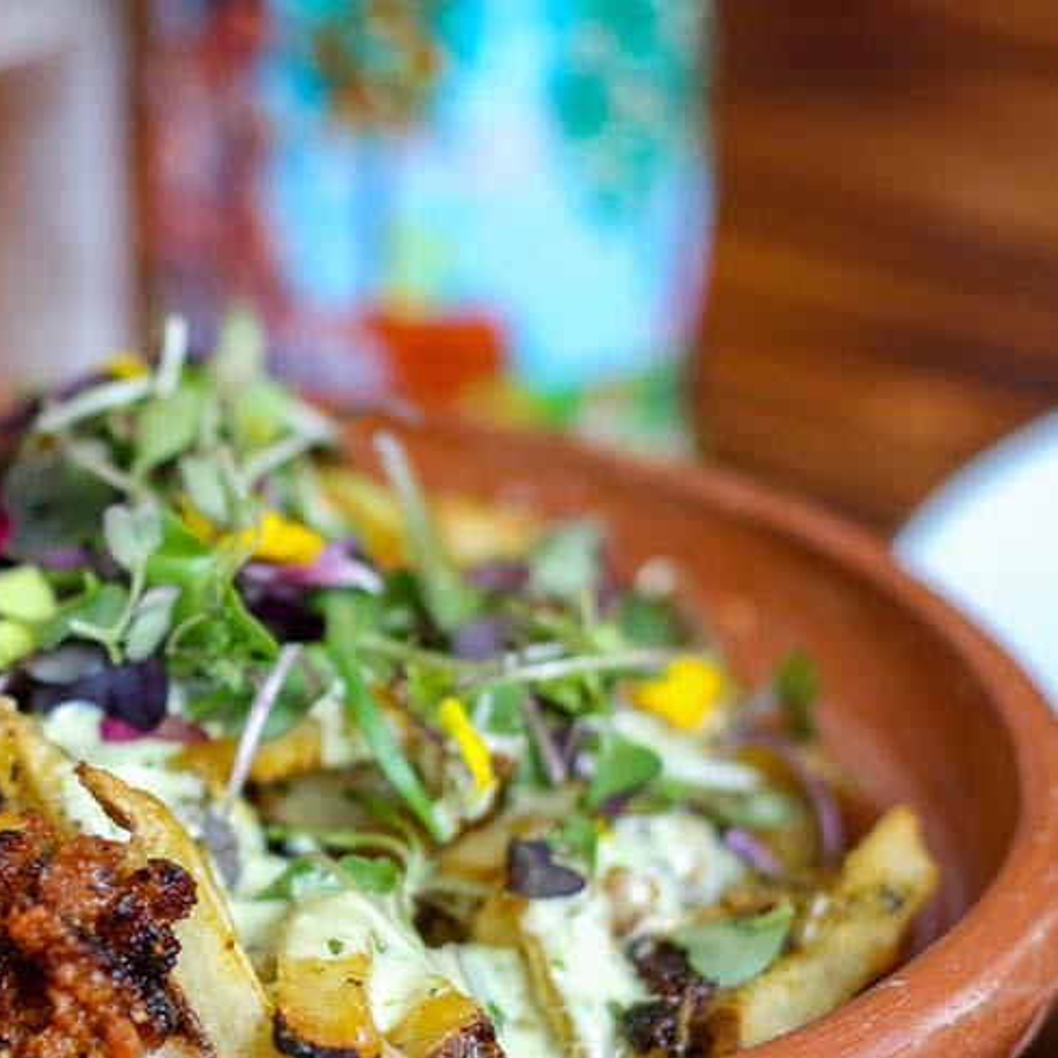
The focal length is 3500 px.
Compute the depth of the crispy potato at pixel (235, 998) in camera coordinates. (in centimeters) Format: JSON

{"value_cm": 35.7}

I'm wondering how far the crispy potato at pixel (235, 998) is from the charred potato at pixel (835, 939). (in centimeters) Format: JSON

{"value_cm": 7.6}

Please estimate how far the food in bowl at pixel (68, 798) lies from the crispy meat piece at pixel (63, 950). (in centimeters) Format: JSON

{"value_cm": 3.2}

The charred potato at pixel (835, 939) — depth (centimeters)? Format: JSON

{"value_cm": 38.9}

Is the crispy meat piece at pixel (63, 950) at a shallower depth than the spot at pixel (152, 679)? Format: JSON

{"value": true}

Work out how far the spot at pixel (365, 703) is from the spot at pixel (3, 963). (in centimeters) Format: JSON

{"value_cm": 6.8}

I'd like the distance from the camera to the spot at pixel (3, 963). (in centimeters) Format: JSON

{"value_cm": 35.0}

